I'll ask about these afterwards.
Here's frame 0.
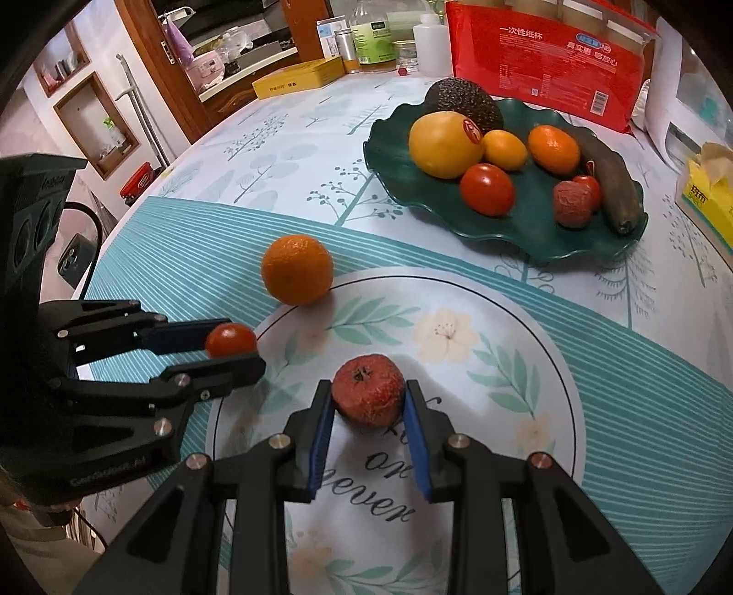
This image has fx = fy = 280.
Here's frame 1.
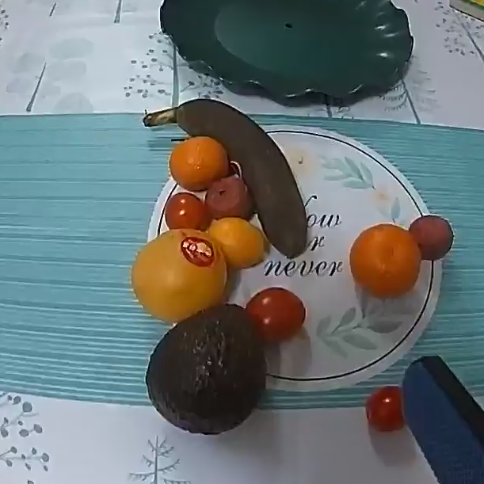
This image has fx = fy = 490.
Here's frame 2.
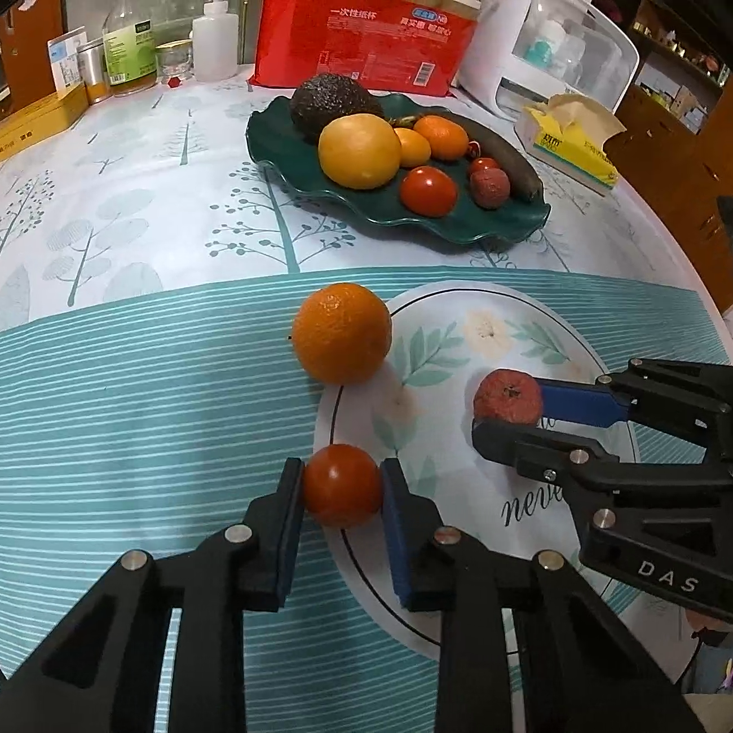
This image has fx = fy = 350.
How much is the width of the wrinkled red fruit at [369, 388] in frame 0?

about 0.029 meters

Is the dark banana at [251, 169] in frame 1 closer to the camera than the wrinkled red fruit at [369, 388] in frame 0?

no

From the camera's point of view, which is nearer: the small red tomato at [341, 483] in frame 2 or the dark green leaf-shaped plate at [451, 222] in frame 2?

the small red tomato

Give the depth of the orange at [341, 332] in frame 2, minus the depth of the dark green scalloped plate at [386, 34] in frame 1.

-0.303 meters

